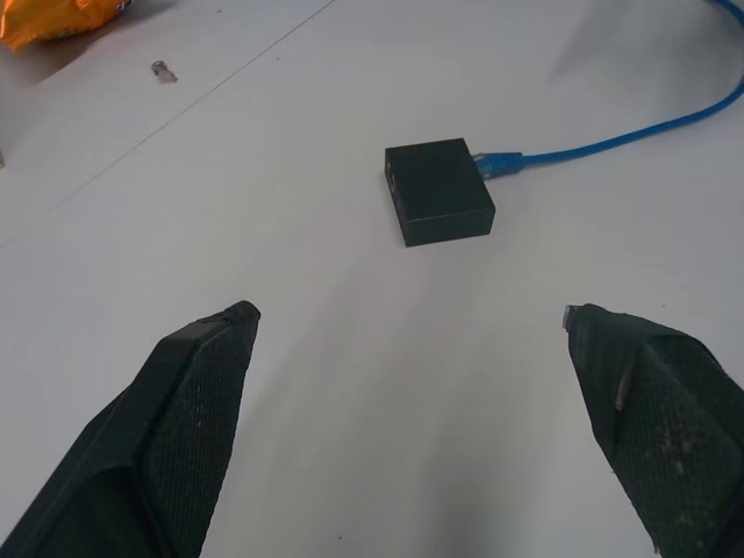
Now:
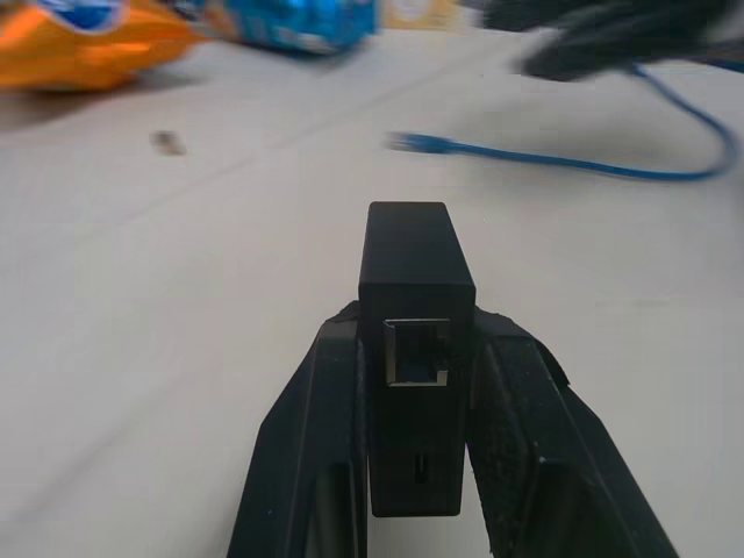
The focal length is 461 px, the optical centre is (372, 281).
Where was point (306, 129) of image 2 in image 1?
[277, 37]
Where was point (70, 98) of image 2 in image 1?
[71, 40]
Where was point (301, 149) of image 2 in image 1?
[275, 58]
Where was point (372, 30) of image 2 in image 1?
out of view
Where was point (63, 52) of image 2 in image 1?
[56, 1]
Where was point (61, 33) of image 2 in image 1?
out of view
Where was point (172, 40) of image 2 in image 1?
out of view
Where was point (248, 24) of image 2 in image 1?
out of view
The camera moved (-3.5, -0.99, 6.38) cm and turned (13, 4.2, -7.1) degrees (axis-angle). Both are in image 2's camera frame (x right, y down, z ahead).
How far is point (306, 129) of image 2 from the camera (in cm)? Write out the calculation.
Match in image 1: (277, 37)
Lens distortion: small
With the camera's turn undone = (277, 37) rotated by (-13, -4.2, 7.1) degrees = (274, 145)
Parallax in x = 274 − 306 = -32 px
Pixels from centre = 274 − 372 = -98 px
Depth = (focal length × move right − pixels from centre × move ahead) / parallax = (461 × (-3.5) − (-98) × 6.38) / (-32) = (-1613.5 − (-625.24)) / (-32) = -988.26 / (-32) = 30.9 cm
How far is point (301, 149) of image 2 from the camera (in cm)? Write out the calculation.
Match in image 1: (275, 58)
Lens distortion: small
With the camera's turn undone = (275, 58) rotated by (-13, -4.2, 7.1) degrees = (269, 162)
Parallax in x = 269 − 301 = -32 px
Pixels from centre = 269 − 372 = -103 px
Depth = (focal length × move right − pixels from centre × move ahead) / parallax = (461 × (-3.5) − (-103) × 6.38) / (-32) = (-1613.5 − (-657.14)) / (-32) = -956.36 / (-32) = 29.9 cm
